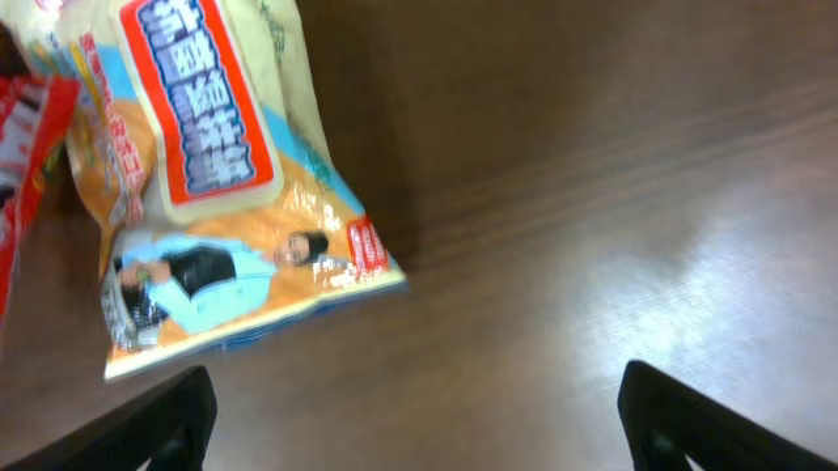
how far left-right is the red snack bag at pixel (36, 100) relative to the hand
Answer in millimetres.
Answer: Left 152 mm.
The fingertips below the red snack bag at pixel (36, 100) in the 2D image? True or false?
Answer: True.
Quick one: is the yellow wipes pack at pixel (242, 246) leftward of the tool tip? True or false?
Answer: True.
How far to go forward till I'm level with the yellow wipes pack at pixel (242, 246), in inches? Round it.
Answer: 3 in.
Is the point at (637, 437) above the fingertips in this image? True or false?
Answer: False.
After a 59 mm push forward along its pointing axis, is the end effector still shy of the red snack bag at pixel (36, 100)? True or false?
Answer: True.
